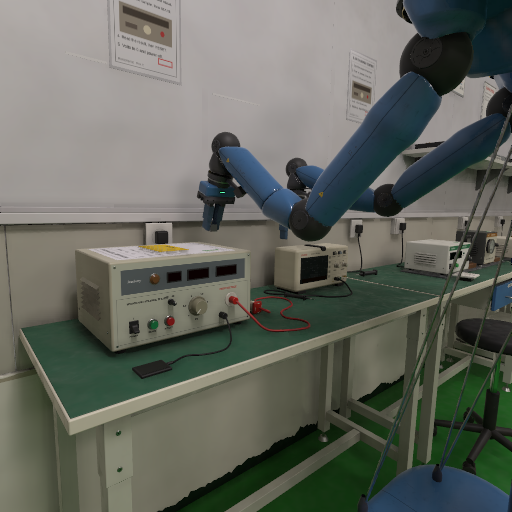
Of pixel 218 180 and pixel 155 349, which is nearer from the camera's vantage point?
pixel 155 349

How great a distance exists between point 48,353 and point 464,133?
3.603 ft

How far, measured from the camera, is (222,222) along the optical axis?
1.243 meters

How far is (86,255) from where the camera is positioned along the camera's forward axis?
2.641 ft

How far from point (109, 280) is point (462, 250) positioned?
1.597 m

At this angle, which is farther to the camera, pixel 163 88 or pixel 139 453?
pixel 139 453

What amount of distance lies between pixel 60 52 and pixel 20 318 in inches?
25.95

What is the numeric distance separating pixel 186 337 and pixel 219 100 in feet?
2.556

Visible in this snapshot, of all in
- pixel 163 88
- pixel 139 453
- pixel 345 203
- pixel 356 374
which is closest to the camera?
pixel 345 203

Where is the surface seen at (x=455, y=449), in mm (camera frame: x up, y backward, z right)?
(-859, -1604, 885)

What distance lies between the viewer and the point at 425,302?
3.975 feet

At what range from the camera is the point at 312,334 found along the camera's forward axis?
87.7 centimetres

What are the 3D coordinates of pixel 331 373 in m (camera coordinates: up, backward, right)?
(-0.522, -1.606, 0.335)

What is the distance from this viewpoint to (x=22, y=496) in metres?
0.934

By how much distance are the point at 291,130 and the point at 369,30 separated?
2.280 ft

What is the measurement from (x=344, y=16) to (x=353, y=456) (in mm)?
1866

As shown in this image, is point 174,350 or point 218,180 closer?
point 174,350

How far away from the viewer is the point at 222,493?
52.60 inches

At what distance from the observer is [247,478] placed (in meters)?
1.411

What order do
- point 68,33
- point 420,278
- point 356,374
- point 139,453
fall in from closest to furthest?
1. point 68,33
2. point 139,453
3. point 420,278
4. point 356,374

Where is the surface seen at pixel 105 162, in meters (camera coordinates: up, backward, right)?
(0.253, -0.980, -0.408)

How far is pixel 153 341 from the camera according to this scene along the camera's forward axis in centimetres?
77.3

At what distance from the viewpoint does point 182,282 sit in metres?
0.801
